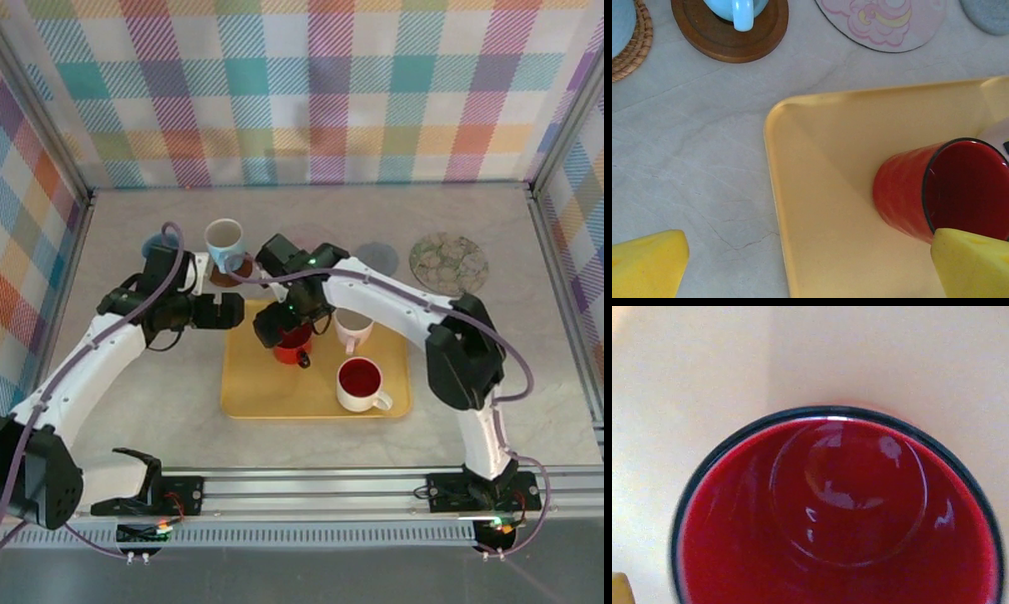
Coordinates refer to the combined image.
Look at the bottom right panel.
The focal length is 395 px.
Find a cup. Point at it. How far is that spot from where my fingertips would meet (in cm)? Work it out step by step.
Where the fingertips would meet: at (826, 592), depth ≈ 9.3 cm
Cup: at (840, 548), depth ≈ 18.2 cm
Forward = object depth − fingertip depth = 18.2 − 9.3 = 8.9 cm
Right of the fingertips ≈ 0.8 cm
Down from the fingertips ≈ 1.3 cm
Distance = √(forward² + right² + down²) = √(8.9² + 0.8² + 1.3²) = 9.0 cm
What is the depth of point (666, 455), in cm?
19.1
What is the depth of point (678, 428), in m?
0.188
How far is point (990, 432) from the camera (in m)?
0.172
